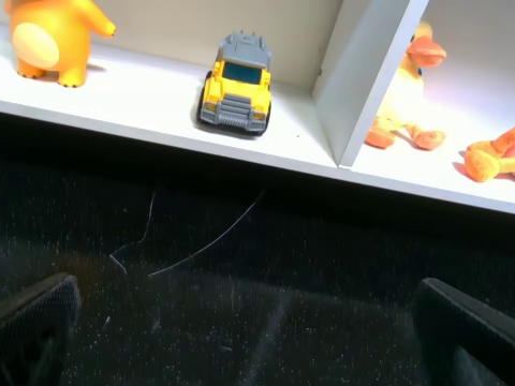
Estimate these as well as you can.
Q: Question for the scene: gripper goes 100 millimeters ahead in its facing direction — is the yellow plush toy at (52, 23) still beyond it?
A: Yep.
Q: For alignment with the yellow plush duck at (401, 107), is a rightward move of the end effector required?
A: Yep.
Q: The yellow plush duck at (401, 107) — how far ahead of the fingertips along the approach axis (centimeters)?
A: 28.7 centimeters in the pointing direction.
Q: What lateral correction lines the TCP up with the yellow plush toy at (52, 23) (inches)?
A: 6.2 inches to the left, more or less.
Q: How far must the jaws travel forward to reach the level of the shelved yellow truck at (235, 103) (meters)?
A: Something like 0.212 meters.
